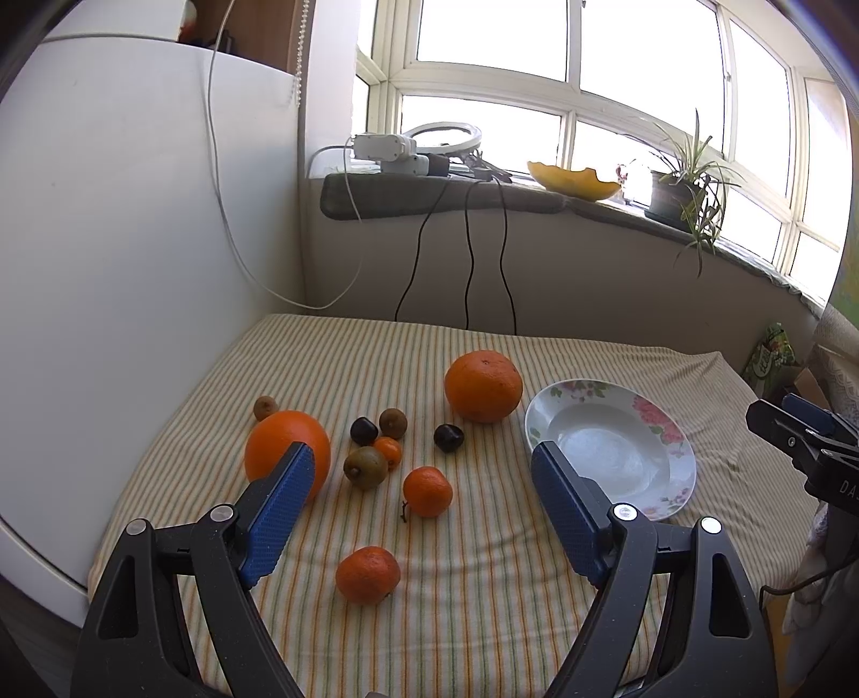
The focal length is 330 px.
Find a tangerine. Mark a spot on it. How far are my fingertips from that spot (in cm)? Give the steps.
Where the fingertips would meet: at (423, 441), depth ≈ 13.1 cm
Tangerine: at (427, 490), depth ≈ 20.6 cm
Forward = object depth − fingertip depth = 20.6 − 13.1 = 7.5 cm
Right of the fingertips ≈ 0.3 cm
Down from the fingertips ≈ 5.5 cm
Total distance = √(forward² + right² + down²) = √(7.5² + 0.3² + 5.5²) = 9.3 cm
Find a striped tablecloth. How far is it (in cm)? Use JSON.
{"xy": [483, 580], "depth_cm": 17.7}
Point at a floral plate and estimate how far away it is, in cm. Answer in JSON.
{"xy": [671, 430], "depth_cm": 25.6}
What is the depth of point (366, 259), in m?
0.56
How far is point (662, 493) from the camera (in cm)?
20.6
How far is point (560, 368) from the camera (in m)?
0.39
